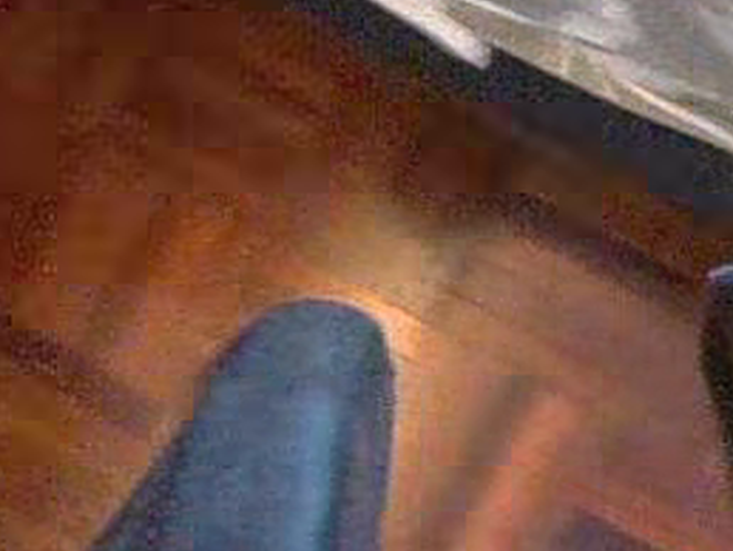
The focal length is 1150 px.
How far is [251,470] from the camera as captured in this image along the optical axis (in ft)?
0.219

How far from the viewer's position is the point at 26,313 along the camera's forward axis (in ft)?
2.740

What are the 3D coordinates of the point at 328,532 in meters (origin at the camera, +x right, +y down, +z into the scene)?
(-0.002, 0.015, 0.065)

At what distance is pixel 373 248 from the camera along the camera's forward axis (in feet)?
2.423

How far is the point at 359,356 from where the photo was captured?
85mm

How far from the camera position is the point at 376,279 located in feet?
2.407

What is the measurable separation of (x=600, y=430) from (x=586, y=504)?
46 mm

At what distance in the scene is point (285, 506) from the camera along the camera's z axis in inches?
2.54

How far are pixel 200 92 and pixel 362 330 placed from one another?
0.744 m

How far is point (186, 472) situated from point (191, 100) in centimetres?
76.6

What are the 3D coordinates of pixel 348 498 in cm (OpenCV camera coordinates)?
(-0.1, 1.4, 6.9)

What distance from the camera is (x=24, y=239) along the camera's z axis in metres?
0.845

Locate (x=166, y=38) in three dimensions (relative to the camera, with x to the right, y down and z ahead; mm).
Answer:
(-138, -162, 834)

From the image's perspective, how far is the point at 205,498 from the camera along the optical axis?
0.214 feet

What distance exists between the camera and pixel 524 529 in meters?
0.679
